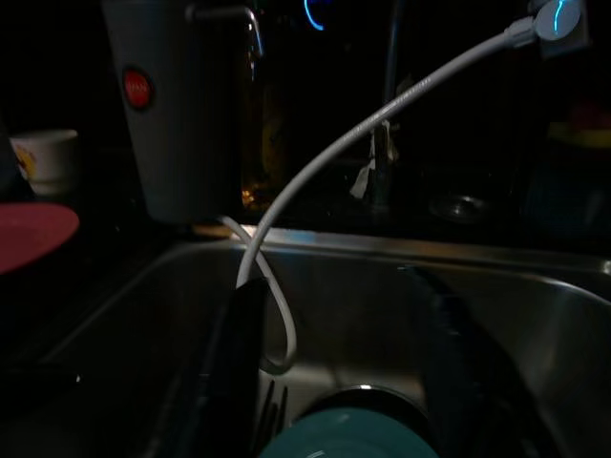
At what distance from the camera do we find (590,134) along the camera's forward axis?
15.91 inches

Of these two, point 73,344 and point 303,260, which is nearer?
point 73,344

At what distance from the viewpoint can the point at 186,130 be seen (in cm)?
43.2

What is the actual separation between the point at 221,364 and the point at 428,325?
0.048m

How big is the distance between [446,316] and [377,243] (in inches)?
15.01

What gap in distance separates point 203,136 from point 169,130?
37 mm

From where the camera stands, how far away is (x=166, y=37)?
38.8 cm

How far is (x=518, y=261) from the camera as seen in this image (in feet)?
1.401

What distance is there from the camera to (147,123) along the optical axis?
0.429 m

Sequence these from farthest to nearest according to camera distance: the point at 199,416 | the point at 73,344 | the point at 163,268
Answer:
the point at 163,268
the point at 73,344
the point at 199,416

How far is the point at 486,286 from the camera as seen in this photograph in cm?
42.8

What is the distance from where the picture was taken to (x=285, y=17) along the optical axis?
459mm

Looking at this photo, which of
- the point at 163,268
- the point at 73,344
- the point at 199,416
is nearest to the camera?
the point at 199,416

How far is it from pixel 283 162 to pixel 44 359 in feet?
1.084

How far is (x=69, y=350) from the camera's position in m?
0.328

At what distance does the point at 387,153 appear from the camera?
1.472 feet

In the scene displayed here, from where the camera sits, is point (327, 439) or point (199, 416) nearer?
point (199, 416)

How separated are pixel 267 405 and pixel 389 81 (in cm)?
41.2

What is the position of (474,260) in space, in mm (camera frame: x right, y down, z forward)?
(192, 46, 434)

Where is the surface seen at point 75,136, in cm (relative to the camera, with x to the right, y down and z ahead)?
(-34.5, -12.4, 58.3)

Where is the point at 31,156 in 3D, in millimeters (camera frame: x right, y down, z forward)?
(-389, -89, 550)

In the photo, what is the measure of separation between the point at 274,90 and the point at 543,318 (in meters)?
0.394
